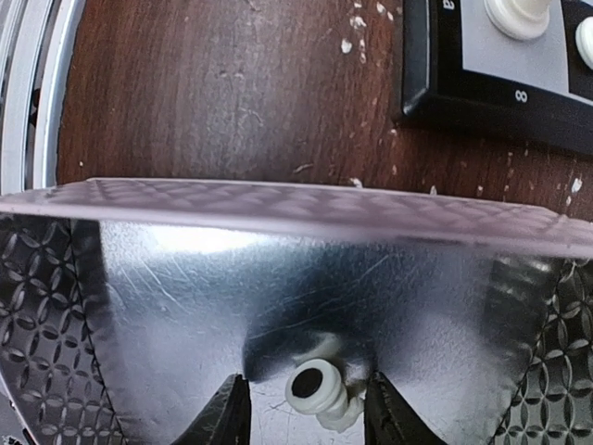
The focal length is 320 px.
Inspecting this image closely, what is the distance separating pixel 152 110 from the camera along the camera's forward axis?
86mm

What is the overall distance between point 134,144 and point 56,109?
0.04m

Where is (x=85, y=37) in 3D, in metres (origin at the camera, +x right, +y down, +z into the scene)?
(-0.079, -0.067, 0.083)

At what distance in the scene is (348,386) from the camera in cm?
9.5

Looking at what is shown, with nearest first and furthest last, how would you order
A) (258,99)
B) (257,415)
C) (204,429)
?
1. (204,429)
2. (258,99)
3. (257,415)

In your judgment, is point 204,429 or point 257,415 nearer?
point 204,429

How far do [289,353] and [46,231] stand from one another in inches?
3.60

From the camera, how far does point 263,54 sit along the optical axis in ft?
0.26

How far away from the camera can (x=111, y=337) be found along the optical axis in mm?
103

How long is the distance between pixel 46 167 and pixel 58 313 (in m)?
0.06

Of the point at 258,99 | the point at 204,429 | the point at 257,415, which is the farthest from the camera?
the point at 257,415

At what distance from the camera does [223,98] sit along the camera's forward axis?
83 millimetres

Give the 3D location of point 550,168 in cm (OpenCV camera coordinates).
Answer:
(7.7, -1.6, 7.5)

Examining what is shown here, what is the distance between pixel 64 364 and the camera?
0.09 m

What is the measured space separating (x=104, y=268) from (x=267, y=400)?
75 millimetres

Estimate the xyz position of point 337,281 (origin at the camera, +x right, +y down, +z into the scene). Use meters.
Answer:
(0.010, 0.017, 0.088)

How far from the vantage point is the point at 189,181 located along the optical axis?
3.41 inches

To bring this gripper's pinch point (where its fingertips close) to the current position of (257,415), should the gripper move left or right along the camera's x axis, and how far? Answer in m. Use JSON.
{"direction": "left", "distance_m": 0.018}

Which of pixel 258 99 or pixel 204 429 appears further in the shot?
pixel 258 99

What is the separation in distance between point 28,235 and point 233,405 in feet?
0.27

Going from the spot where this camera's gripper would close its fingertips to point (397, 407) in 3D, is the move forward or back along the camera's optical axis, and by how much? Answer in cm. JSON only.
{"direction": "back", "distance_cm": 2.4}

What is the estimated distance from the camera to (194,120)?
0.09 metres

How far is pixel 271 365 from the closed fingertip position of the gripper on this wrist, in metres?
0.01

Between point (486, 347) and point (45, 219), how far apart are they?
153 mm

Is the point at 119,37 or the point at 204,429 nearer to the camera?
the point at 204,429

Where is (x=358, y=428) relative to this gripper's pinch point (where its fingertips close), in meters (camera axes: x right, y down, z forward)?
(0.020, 0.024, 0.007)

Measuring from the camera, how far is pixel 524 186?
78mm
